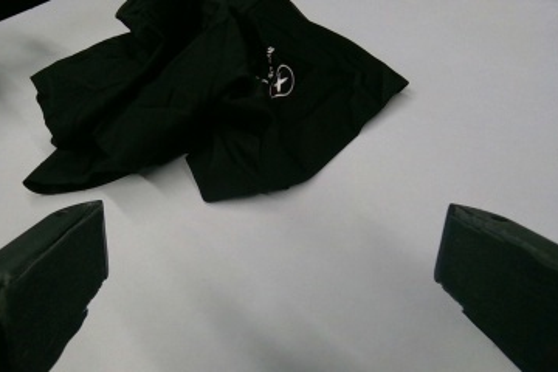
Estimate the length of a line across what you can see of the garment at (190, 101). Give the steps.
Actual size ~ 23.0 cm
Opposite edges: (37, 101), (389, 101)
Size in the image = 389 - 37 = 352 px
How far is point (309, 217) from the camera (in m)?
0.177
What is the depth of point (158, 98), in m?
0.194
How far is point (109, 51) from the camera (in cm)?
22.5
